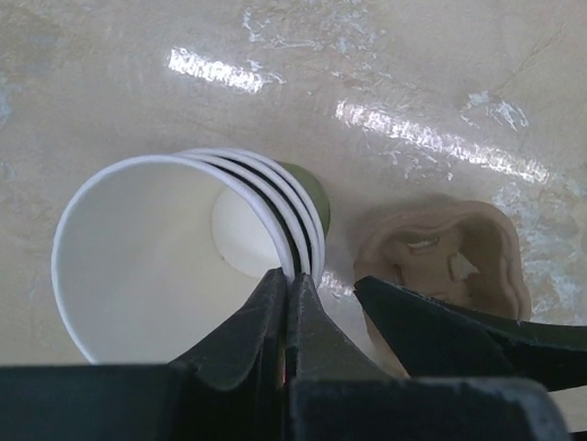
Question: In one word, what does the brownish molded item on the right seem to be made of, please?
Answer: Pulp

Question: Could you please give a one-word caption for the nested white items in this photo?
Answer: Cups

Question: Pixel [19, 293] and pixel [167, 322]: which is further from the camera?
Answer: pixel [19, 293]

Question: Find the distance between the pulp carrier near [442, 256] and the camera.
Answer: 307 mm

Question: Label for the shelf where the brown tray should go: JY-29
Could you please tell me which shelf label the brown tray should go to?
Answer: The brown tray should go to the shelf labeled JY-29.

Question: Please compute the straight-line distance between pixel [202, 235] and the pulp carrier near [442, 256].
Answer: 176 mm

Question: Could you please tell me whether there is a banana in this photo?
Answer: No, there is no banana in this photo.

